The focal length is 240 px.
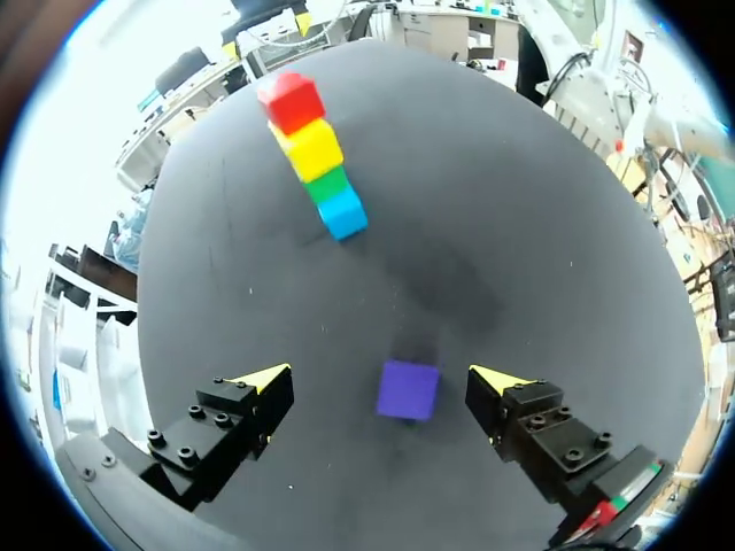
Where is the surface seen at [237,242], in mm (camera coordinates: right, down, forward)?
(-147, -40, 219)

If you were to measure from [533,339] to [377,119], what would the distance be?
0.292m

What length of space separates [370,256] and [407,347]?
7.5 cm

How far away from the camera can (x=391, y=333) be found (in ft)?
0.543

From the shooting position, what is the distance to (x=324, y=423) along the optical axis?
0.486ft

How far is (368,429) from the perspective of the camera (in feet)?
0.469

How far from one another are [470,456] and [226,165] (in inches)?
17.42

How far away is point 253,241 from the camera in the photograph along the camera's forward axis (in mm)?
215

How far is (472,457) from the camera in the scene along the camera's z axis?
12.4cm

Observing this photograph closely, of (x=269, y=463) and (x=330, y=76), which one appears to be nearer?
(x=269, y=463)

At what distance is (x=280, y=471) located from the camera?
5.34 inches

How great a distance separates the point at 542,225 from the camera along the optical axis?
175 millimetres

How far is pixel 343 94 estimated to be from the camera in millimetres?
301

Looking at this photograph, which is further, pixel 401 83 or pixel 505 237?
pixel 401 83

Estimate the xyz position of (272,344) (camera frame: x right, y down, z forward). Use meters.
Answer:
(-0.084, 0.051, 0.175)

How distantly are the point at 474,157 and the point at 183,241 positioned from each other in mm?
368

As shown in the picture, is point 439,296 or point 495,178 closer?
point 439,296

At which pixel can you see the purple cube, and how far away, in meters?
[409,388], 0.124 meters
